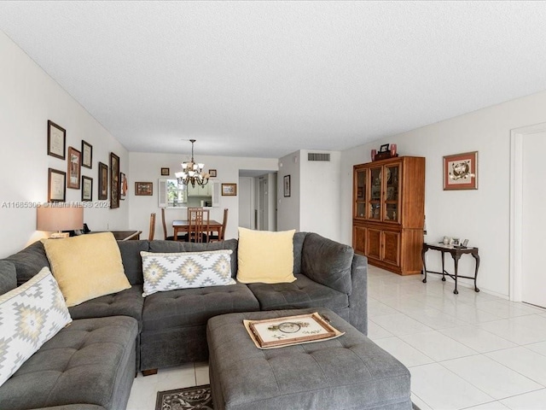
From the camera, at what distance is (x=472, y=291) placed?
12.8ft

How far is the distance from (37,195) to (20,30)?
1.23 meters

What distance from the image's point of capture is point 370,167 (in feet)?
17.9

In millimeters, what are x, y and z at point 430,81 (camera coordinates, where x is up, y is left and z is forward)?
(1173, -1498, 2961)

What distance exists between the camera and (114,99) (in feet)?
11.4

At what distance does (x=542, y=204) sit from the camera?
336 cm

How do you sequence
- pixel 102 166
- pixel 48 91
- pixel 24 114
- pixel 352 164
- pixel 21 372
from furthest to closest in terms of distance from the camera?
pixel 352 164
pixel 102 166
pixel 48 91
pixel 24 114
pixel 21 372

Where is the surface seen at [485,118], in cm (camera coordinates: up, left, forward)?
(107, -262, 384)

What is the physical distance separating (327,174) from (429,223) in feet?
8.97

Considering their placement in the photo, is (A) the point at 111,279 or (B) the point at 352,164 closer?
(A) the point at 111,279

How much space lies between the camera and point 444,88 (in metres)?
3.14

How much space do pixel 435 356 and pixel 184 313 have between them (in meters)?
1.81

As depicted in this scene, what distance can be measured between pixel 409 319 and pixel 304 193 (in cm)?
413

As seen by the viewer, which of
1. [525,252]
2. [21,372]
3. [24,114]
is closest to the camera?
[21,372]

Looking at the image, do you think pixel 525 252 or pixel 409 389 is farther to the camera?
pixel 525 252

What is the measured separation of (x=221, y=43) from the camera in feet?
7.37

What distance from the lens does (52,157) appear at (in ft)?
9.32

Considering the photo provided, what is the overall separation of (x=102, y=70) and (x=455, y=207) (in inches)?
175

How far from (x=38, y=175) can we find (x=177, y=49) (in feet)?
5.15

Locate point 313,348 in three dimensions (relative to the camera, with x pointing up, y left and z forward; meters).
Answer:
(-0.69, -0.20, 1.51)

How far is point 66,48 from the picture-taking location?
233 centimetres

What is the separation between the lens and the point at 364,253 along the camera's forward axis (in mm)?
5695

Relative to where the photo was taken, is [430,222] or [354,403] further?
[430,222]
